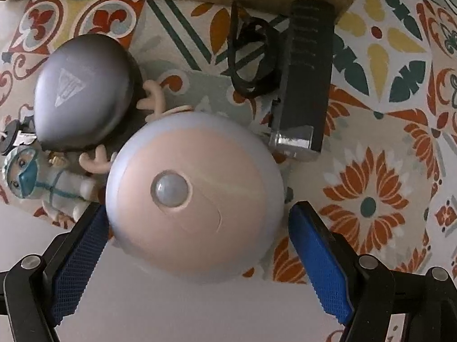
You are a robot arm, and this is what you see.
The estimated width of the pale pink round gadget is 6.7 cm.
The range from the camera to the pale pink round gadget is 9.1 cm.
